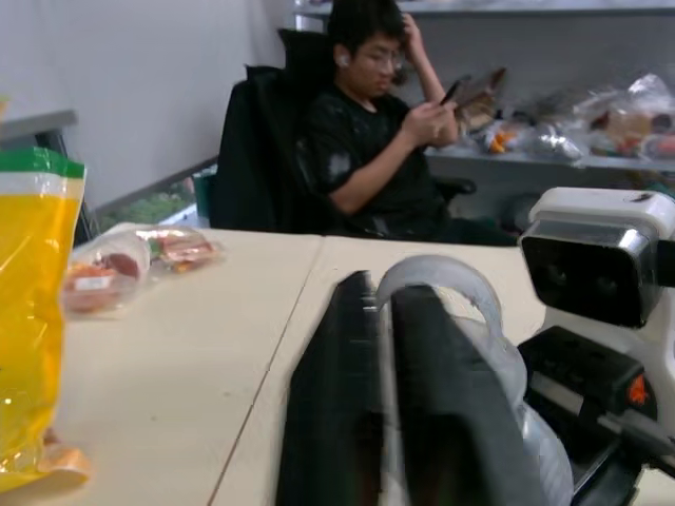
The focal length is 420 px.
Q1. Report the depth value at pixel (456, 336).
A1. 7.0cm

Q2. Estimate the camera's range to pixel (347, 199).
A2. 101.6cm

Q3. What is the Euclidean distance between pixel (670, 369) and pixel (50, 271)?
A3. 38.8cm

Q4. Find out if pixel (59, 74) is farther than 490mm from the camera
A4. Yes

